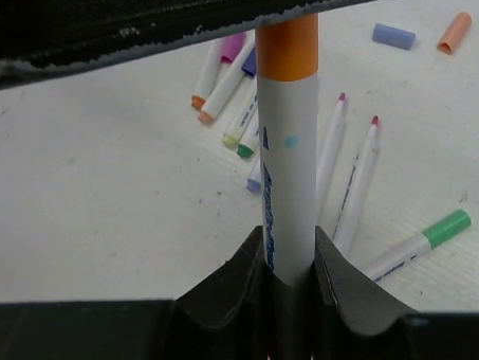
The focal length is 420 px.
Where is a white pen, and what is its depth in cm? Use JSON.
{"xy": [365, 160], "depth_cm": 28.8}
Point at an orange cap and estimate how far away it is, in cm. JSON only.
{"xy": [288, 43], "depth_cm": 7.8}
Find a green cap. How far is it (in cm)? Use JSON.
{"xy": [457, 222], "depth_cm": 26.3}
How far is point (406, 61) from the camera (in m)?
0.311
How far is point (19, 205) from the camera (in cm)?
33.8
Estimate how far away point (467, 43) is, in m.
0.306
